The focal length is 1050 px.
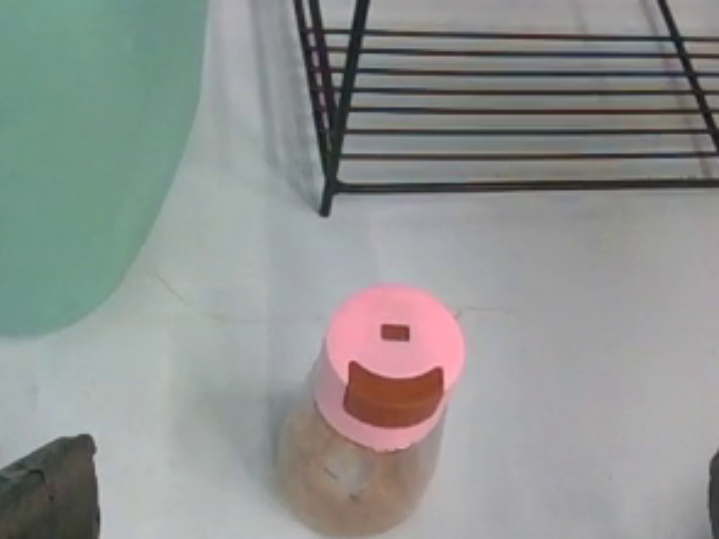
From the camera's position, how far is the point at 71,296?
16.87 inches

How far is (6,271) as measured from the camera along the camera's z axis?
1.295 feet

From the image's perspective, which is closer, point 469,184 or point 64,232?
point 64,232

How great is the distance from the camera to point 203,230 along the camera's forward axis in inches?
19.11

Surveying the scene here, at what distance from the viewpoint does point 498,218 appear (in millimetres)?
513

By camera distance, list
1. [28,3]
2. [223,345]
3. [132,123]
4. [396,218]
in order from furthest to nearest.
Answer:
1. [396,218]
2. [223,345]
3. [132,123]
4. [28,3]

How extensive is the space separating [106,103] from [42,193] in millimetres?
40

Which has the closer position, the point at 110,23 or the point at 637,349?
the point at 110,23

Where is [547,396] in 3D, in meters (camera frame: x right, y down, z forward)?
(0.084, 0.057, 0.462)

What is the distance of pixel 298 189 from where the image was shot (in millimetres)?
506

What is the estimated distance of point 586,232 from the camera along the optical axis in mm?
516

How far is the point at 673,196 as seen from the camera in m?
0.538

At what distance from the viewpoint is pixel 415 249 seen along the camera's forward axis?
495 mm

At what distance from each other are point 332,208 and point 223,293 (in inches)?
2.75

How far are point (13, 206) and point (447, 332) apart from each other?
152mm

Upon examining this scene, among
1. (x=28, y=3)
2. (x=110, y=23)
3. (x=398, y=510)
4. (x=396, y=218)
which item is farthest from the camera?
(x=396, y=218)

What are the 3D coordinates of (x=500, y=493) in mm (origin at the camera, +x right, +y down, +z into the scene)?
(59, 94, 433)

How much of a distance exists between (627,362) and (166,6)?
0.257 m

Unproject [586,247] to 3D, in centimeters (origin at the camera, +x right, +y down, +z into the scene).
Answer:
(11.1, -1.0, 51.1)

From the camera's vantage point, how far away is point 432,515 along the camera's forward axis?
42.5 cm

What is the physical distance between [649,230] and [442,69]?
0.138 m

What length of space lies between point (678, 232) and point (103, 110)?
0.303m

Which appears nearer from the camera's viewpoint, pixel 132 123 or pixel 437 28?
pixel 132 123
